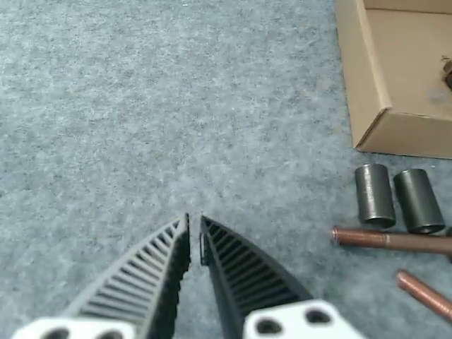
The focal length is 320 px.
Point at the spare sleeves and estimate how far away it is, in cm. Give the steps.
Location: (374, 194)
Endpoints: (371, 164), (377, 225)
Size in pixels = sqrt((377 - 371)^2 + (225 - 164)^2) = 61 px
Physical size: about 3.4 cm
Depth = focal length * physical size / size in pixels = 320 * 3.4 / 61 = 17.8 cm
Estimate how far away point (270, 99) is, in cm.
22.6
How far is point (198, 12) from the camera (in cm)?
27.3
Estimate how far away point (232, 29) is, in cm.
26.4
